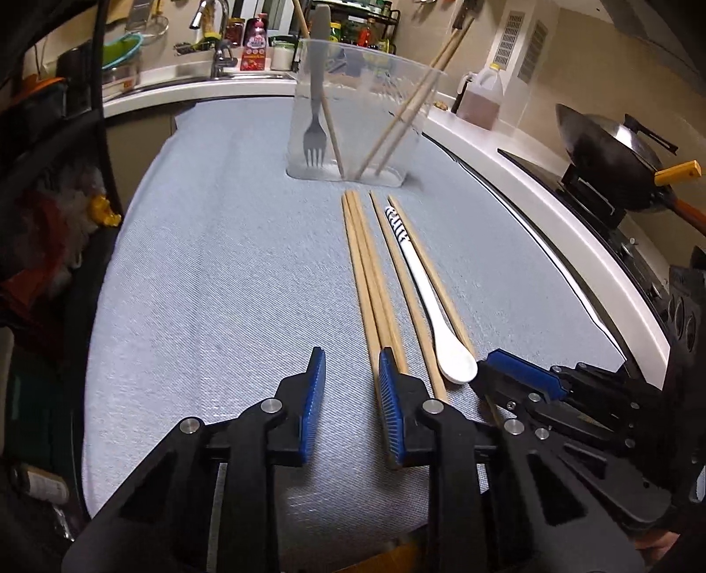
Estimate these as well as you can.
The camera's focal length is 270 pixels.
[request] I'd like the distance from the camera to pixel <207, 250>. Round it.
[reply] approx. 0.18m
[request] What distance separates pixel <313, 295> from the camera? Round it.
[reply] approx. 0.17m
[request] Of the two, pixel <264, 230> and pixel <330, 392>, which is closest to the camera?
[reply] pixel <330, 392>
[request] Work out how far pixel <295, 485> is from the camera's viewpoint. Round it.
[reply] approx. 0.10m
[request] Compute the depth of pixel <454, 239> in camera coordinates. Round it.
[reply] approx. 0.26m
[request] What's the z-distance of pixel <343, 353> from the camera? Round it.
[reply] approx. 0.15m
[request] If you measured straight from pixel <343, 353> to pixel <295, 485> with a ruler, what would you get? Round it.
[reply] approx. 0.08m
